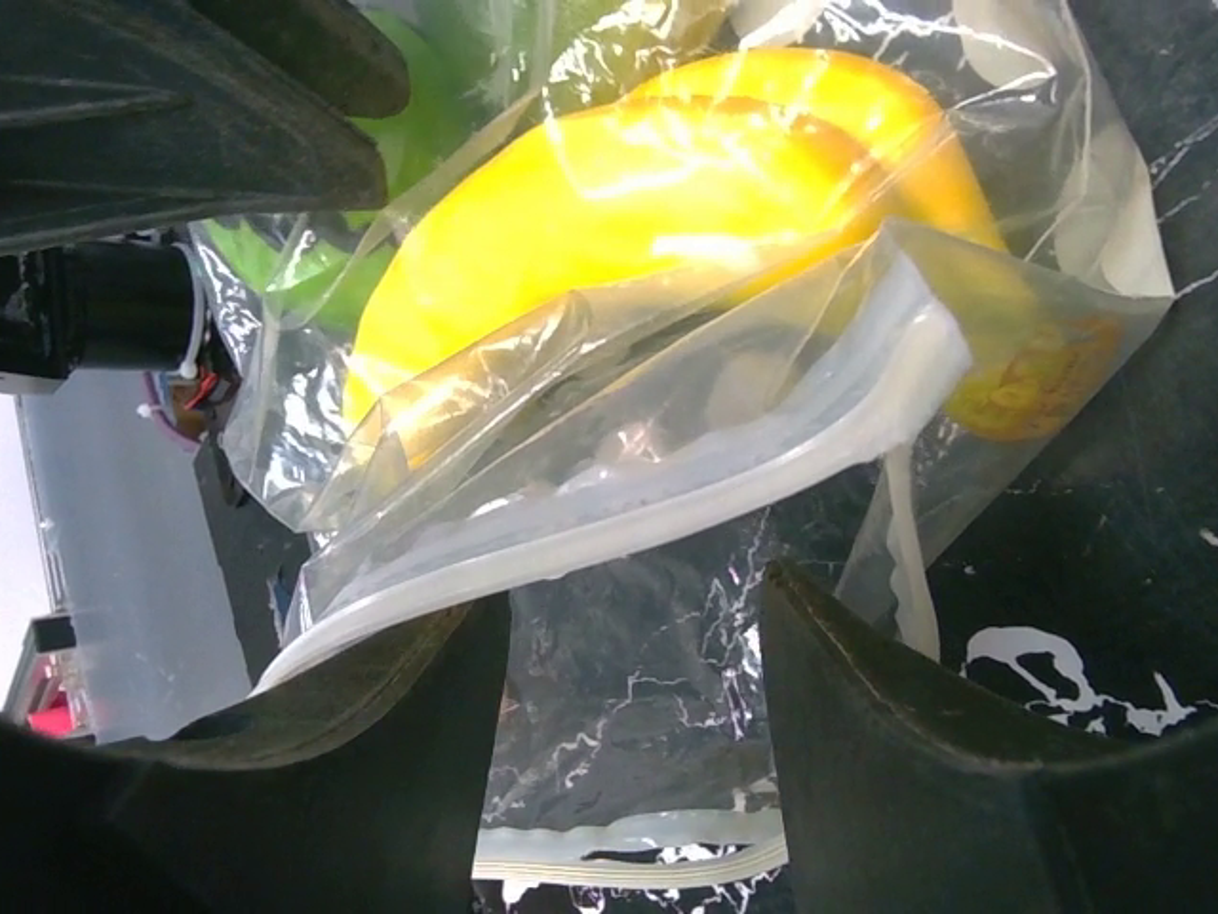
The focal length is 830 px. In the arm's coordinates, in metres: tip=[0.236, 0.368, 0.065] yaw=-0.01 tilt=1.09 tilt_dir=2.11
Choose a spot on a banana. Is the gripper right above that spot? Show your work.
Banana: at (649, 185)
Going straight down, the gripper lands at: (762, 541)
Gap right in the picture ≈ 0.024 m (as if seen from straight overhead; perspective puts the point's pixel left of the landing spot)
Gap up in the picture ≈ 0.059 m
Picture right, in the arm's axes = (cos(yaw), sin(yaw)) = (cos(-0.01), sin(-0.01)) = (1.000, -0.010)
Picture up, in the arm's axes = (-sin(yaw), cos(yaw)) = (0.010, 1.000)
Move = gap right * picture right + gap up * picture up = 0.024 * (1.000, -0.010) + 0.059 * (0.010, 1.000) = (0.025, 0.059) m
Target = tip + move = (0.236, 0.368) + (0.025, 0.059) = (0.261, 0.427) m
Length of the move = sqrt(0.025^2 + 0.059^2) = 0.064 m
Lined up (within 0.02 m)? 0.064 >= 0.02, so no
